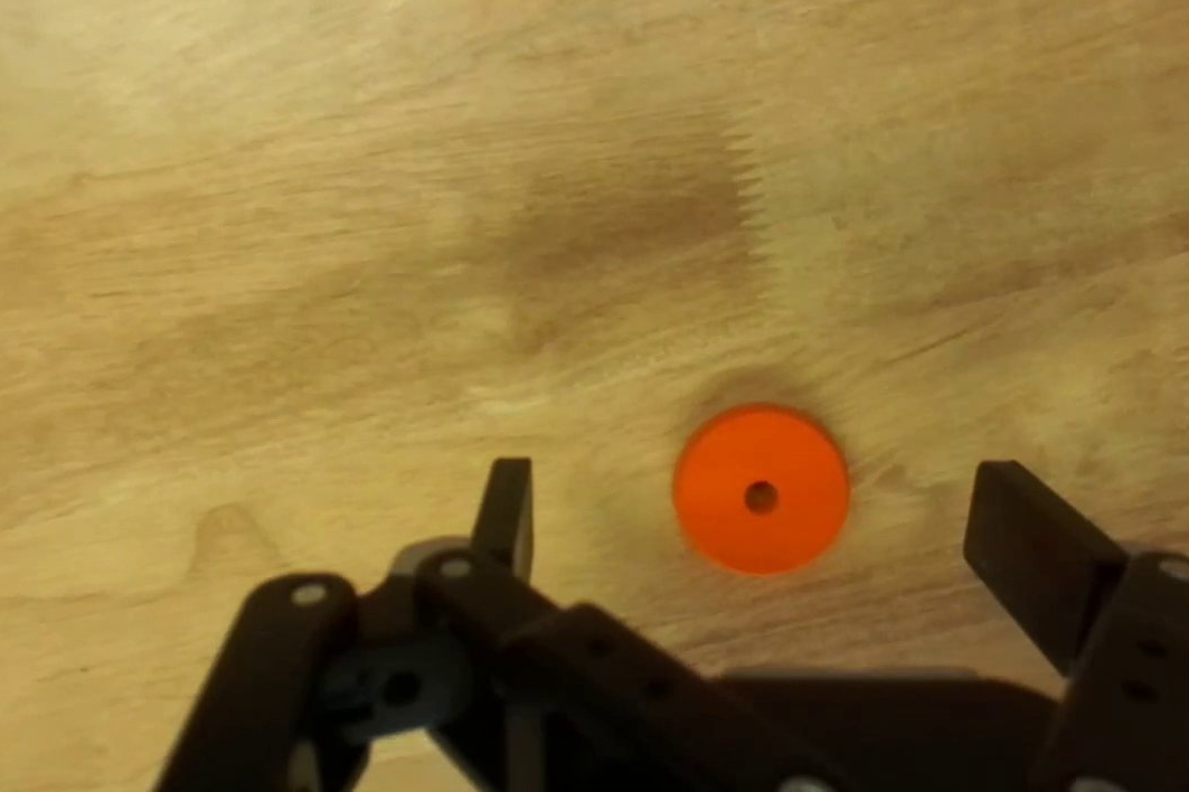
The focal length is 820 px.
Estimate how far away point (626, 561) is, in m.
0.188
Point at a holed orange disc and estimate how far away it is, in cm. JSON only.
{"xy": [761, 456], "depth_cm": 17.4}
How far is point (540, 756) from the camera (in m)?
0.099
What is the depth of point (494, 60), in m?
0.175
